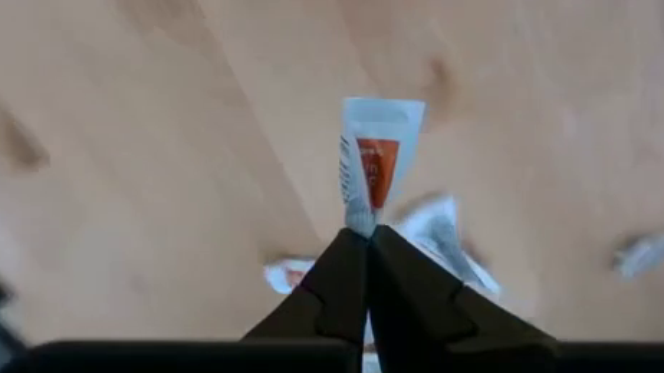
In this image, the depth of the table at (144, 76) is roughly 17.3cm.
The depth at point (582, 138) is 19.4cm.
In this photo, of point (437, 16) and point (130, 309), the one closer to the camera is point (437, 16).
Seen from the camera, of point (52, 250) and point (473, 19) the further one is point (52, 250).
The distance from the camera to point (562, 185) is 20.8cm.
